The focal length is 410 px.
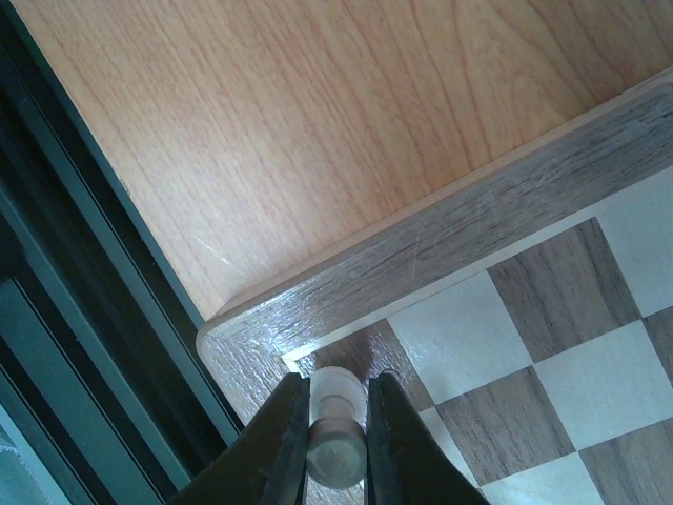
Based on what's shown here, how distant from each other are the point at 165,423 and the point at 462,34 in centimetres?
17.9

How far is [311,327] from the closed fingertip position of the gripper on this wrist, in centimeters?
2.8

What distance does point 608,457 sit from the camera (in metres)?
0.117

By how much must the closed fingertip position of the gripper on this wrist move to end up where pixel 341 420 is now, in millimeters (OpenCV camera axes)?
(0, 3, -5)

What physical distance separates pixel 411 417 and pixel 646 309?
0.259 ft

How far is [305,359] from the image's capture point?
12.1 centimetres

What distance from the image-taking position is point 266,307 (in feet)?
0.390

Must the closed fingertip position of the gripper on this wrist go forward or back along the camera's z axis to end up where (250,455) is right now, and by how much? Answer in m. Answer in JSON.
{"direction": "back", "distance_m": 0.039}

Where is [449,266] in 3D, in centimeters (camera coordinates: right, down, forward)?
(3.0, 0.4, 11.0)

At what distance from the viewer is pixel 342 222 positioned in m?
0.137

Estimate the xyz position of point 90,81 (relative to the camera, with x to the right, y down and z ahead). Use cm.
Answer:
(-8.2, -5.7, 13.6)

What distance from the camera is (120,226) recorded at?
172 mm

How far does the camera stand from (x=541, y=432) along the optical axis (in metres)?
0.118

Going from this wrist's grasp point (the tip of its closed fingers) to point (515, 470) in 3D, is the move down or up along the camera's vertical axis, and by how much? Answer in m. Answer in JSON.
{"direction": "down", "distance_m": 0.031}

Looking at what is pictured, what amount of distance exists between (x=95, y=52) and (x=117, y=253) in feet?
0.253

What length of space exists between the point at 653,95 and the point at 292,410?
0.108 m

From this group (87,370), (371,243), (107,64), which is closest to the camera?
(371,243)

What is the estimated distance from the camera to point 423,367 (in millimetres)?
117

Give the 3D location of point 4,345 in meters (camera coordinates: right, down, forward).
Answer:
(-0.134, 0.038, 0.165)

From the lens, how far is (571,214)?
103mm

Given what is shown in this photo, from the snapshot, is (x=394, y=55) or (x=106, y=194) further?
(x=106, y=194)

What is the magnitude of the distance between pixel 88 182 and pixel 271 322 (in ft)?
0.355

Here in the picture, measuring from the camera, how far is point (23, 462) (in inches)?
6.86

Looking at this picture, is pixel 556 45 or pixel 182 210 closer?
pixel 556 45

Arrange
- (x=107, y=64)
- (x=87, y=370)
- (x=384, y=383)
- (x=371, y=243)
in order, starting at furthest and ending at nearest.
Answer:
(x=87, y=370) > (x=107, y=64) > (x=371, y=243) > (x=384, y=383)

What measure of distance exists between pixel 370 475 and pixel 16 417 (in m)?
0.168

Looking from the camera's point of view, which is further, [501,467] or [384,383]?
[501,467]
